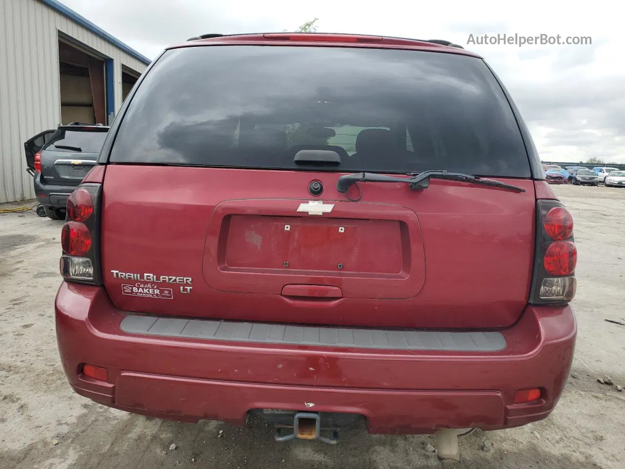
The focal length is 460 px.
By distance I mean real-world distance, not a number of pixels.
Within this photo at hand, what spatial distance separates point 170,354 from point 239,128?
91cm

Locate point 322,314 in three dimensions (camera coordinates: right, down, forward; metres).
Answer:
(0.04, 0.31, 1.78)

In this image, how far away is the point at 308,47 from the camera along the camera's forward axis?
210 centimetres

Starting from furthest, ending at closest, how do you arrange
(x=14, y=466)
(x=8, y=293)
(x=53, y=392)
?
1. (x=8, y=293)
2. (x=53, y=392)
3. (x=14, y=466)

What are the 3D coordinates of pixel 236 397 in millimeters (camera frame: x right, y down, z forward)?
(-278, 594, 1675)

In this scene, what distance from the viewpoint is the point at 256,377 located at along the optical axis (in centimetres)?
166

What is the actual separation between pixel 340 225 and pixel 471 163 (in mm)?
585

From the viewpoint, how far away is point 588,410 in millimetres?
2842

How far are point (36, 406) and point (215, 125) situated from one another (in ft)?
6.65

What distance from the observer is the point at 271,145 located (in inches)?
71.6

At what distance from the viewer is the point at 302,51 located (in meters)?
2.08

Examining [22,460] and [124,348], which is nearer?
[124,348]

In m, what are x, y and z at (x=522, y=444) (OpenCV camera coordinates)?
(1.12, 1.12, 2.46)

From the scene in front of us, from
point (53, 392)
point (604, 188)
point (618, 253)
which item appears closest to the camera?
point (53, 392)

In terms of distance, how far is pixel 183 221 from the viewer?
5.78ft

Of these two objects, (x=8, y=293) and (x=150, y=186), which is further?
(x=8, y=293)

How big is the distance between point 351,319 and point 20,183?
13416 mm

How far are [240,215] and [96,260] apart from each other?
603mm

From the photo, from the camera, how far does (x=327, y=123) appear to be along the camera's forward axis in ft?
6.24

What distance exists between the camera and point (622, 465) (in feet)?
7.55

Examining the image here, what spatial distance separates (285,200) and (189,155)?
1.44 ft

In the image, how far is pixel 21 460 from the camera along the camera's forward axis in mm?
2191

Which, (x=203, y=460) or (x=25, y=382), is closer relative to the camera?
(x=203, y=460)
